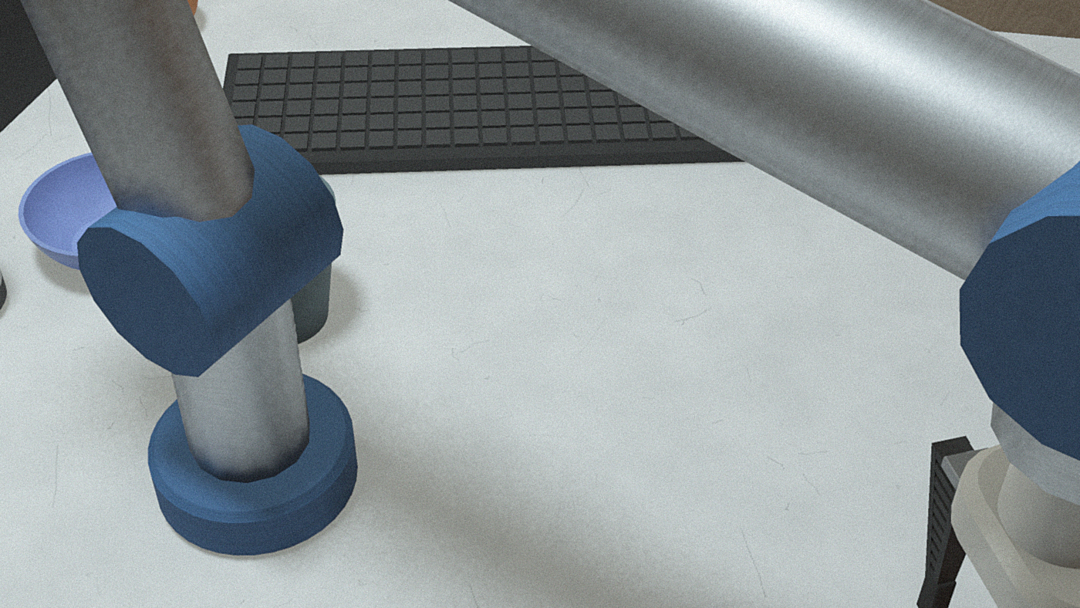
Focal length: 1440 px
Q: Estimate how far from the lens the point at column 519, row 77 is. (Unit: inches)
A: 40.0 in
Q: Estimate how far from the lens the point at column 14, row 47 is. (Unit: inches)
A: 38.6 in
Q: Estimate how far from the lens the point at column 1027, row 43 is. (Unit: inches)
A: 42.6 in
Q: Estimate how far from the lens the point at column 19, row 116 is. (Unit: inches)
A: 39.5 in
